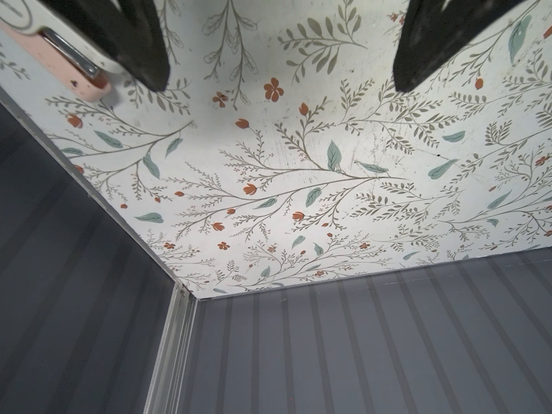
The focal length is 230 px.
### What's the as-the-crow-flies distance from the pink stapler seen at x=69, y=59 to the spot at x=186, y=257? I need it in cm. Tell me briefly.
Just about 25.3 centimetres.

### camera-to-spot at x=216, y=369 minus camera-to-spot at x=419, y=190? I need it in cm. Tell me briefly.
11.0 centimetres more distance.

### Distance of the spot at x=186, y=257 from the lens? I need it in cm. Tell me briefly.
Close to 35.1 centimetres.

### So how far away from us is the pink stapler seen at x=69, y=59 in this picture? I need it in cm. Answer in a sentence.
The pink stapler seen at x=69, y=59 sits about 15.7 centimetres away.

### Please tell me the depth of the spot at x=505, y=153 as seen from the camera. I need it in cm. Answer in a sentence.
I'd say 25.3 centimetres.

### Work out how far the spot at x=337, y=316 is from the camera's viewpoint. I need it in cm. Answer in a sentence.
The depth is 41.2 centimetres.

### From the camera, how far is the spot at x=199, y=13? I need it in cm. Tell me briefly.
16.3 centimetres from the camera.

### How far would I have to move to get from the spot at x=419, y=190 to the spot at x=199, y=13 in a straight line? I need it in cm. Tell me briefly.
28.0 centimetres

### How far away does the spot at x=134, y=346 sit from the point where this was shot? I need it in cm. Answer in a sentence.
It's 34.5 centimetres away.

